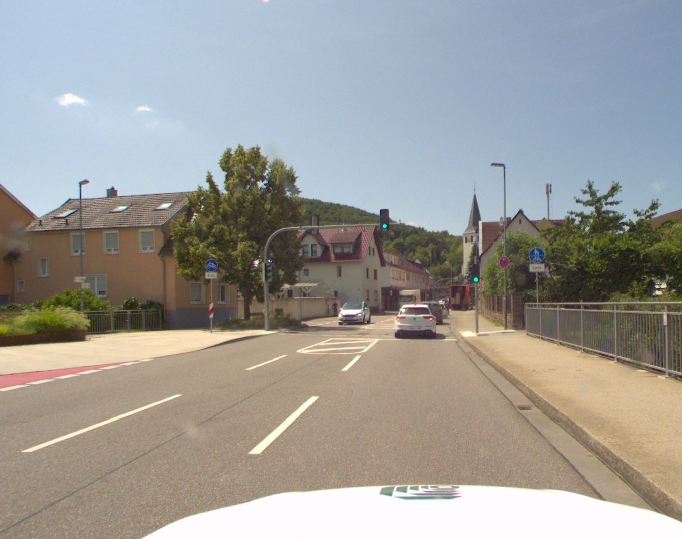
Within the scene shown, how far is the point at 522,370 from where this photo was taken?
9.28m

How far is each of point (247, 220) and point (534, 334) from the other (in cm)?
1711

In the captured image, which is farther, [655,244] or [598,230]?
[598,230]

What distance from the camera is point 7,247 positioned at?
3770 cm

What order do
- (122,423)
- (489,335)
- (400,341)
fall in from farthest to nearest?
(489,335) → (400,341) → (122,423)

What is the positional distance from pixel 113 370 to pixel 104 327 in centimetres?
2080

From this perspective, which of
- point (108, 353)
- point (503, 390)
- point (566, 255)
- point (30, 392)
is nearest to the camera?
point (503, 390)

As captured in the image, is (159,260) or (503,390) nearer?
(503,390)

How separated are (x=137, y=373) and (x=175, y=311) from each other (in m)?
23.1

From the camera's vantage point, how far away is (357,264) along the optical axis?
63000 millimetres

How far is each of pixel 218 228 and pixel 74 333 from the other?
11074 millimetres

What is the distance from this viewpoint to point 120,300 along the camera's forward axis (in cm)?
3473

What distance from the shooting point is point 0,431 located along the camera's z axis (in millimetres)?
6431

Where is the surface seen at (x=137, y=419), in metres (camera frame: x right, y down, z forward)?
(-2.60, 1.97, 6.82)

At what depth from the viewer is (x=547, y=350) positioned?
42.1 feet

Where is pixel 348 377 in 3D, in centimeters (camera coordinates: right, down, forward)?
(20, 218, 994)

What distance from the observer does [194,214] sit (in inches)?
1180

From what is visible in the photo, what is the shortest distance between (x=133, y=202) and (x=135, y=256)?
5.95 meters

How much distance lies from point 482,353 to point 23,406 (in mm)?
10316

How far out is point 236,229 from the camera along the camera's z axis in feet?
104

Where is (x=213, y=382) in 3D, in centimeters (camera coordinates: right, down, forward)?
(-231, 214, 959)

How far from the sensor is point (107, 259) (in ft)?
115

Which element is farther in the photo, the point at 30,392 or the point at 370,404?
the point at 30,392
